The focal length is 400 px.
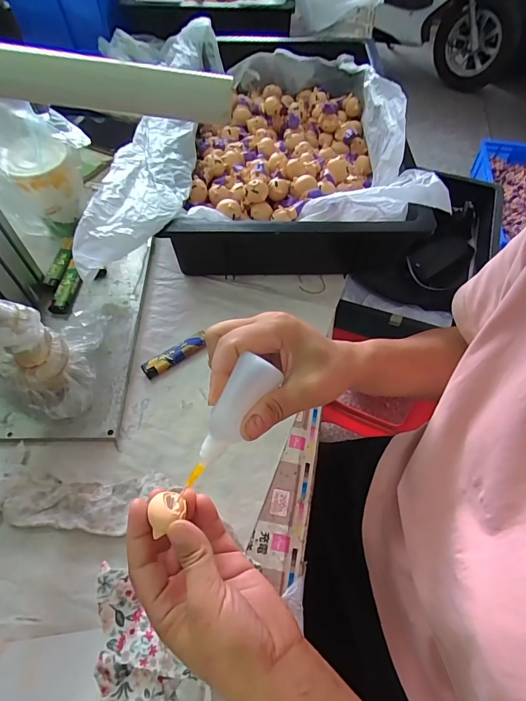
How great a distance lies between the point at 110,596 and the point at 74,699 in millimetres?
77

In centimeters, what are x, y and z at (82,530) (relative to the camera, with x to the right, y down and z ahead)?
(-15.9, 16.0, 34.4)

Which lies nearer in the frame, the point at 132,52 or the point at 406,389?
the point at 406,389

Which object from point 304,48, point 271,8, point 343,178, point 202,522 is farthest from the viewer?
point 271,8

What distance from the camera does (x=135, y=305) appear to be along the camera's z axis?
47.5cm

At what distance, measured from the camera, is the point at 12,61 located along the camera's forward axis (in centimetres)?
18.2

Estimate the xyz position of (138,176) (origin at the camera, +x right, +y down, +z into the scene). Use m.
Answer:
(-0.146, -0.205, 0.481)

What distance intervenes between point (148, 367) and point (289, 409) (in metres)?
0.212

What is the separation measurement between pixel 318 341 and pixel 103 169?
50.6cm

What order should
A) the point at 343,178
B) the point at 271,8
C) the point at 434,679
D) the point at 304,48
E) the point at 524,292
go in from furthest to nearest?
1. the point at 271,8
2. the point at 304,48
3. the point at 343,178
4. the point at 434,679
5. the point at 524,292

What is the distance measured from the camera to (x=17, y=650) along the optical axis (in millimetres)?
296

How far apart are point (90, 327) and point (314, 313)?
0.836 feet

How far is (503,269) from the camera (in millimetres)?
330

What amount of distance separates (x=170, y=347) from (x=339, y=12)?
858 mm

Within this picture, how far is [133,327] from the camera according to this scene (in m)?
0.460

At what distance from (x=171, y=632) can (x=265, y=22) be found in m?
0.962

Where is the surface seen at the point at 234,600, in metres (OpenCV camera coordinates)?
(-0.018, 0.155, 0.237)

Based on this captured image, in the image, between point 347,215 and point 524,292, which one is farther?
point 347,215

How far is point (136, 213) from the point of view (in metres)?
0.419

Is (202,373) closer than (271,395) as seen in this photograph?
No

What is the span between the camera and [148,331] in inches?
18.32

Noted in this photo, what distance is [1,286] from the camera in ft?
1.380

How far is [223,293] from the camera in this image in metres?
0.496
